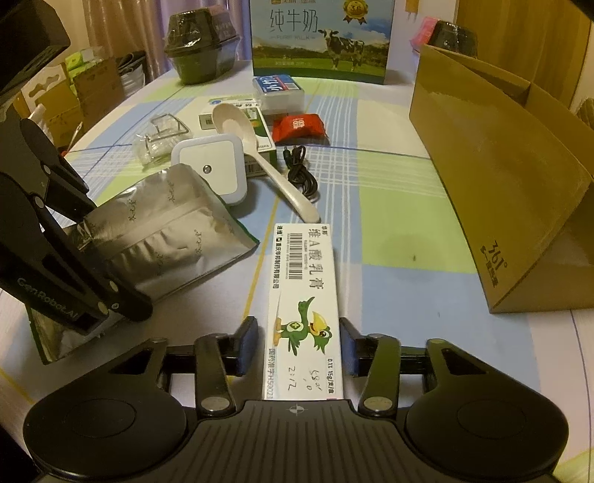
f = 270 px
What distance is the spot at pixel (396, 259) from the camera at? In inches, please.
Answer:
~8.2 inches.
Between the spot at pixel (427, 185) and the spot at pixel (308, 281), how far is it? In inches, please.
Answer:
~7.9 inches.
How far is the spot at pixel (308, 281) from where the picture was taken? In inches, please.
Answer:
~6.0 inches.
